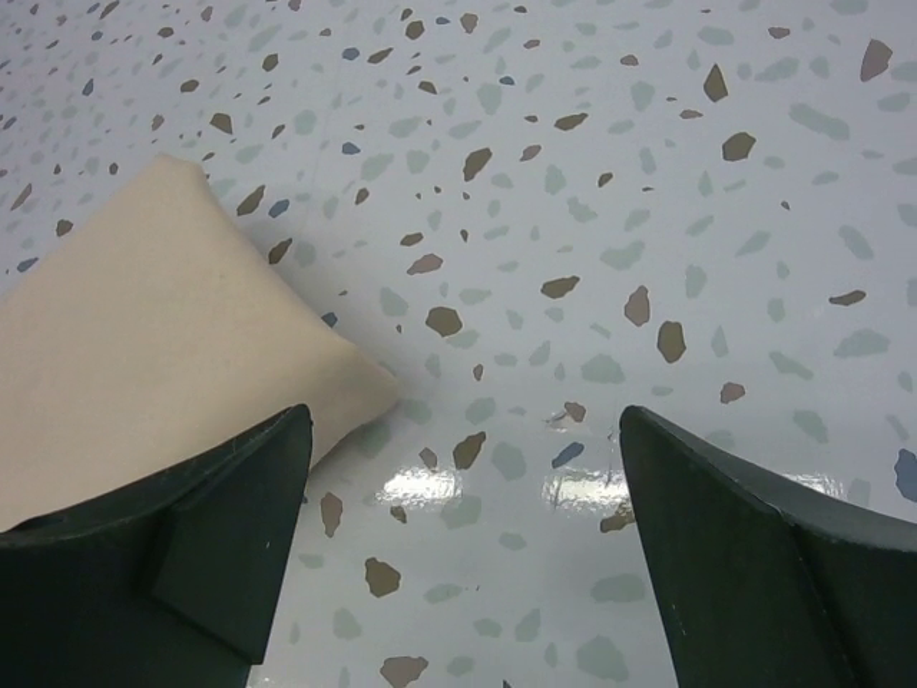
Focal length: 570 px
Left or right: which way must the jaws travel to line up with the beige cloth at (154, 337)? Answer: Left
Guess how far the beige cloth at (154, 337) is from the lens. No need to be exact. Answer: Around 253 millimetres
